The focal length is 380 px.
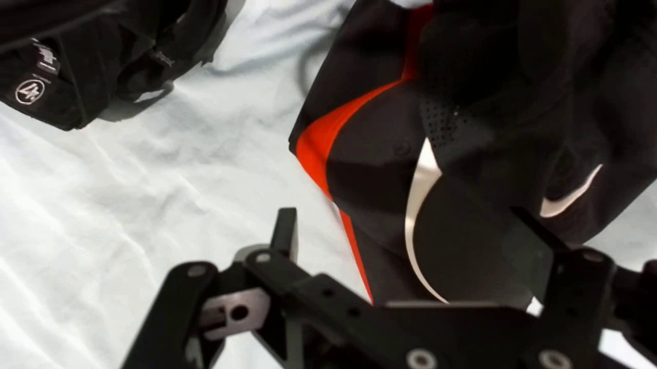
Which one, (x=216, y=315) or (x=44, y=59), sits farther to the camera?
(x=44, y=59)

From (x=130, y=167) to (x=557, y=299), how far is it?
32.3cm

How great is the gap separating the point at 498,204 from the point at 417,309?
0.103m

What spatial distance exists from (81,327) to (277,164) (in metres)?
0.258

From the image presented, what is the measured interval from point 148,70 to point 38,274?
0.235 meters

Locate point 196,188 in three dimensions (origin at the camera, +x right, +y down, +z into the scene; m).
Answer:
(-0.111, 0.002, 0.311)

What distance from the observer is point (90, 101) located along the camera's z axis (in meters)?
0.234

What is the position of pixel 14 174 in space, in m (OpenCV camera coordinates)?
(-0.284, -0.010, 0.339)

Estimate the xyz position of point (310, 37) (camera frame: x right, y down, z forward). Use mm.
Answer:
(-15, -108, 273)

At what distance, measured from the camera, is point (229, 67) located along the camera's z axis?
0.287 meters

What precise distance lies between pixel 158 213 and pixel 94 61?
0.143 metres

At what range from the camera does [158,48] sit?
0.776 ft

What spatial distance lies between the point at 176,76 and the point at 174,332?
0.255 meters

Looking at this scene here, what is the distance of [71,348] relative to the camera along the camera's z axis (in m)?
0.368

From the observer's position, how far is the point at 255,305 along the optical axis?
0.115 m

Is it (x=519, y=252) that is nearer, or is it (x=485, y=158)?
(x=519, y=252)

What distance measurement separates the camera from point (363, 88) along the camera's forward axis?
9.34 inches

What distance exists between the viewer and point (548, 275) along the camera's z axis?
127 millimetres

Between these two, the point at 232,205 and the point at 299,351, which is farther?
the point at 232,205

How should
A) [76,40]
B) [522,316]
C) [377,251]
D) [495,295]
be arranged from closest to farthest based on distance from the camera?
[522,316], [76,40], [495,295], [377,251]

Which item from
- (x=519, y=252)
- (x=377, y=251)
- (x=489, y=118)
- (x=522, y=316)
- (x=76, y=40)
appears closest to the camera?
(x=522, y=316)

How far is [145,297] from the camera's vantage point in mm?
344

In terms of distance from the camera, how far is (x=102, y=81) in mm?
231
